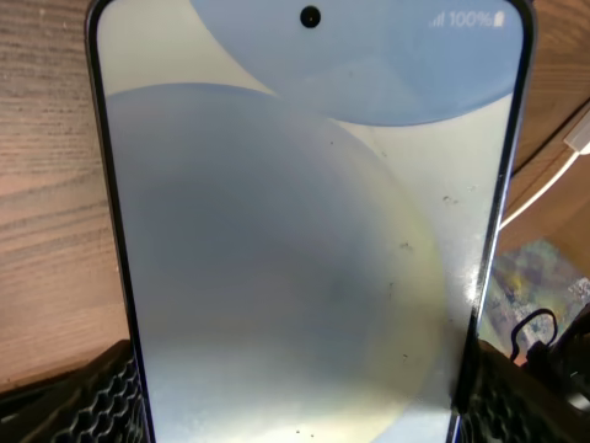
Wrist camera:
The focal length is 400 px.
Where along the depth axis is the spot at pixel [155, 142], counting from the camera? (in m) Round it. The spot at pixel [155, 142] sits about 0.07 metres away.
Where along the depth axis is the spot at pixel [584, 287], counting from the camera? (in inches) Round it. Somewhere near 32 inches.
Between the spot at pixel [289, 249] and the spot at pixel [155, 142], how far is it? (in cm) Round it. My estimate is 3 centimetres.
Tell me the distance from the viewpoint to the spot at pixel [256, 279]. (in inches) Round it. Depth: 3 inches.
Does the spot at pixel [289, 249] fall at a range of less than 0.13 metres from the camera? Yes.
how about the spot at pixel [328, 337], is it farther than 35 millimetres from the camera Yes.
